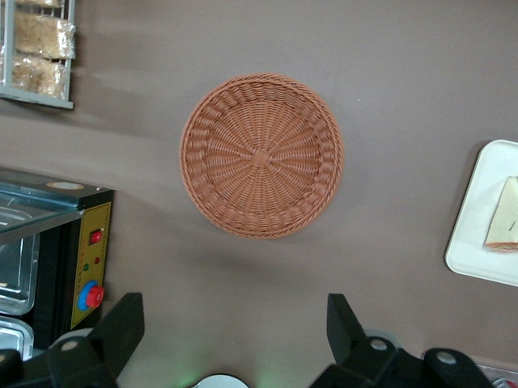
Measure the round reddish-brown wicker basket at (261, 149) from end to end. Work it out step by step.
Real size ≈ 28.9 cm
Edge pixels: (261, 73), (261, 238)
Size in pixels = 238 - 73 = 165 px
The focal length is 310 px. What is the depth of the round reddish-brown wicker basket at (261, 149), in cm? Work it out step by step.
Depth = focal length · real size / size in pixels = 310 · 28.9 / 165 = 54.3 cm
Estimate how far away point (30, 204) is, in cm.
51.0
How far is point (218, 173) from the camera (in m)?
0.610
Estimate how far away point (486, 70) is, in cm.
56.5
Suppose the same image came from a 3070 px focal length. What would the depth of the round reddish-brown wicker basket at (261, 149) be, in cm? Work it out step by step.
Depth = focal length · real size / size in pixels = 3070 · 28.9 / 165 = 537.7 cm
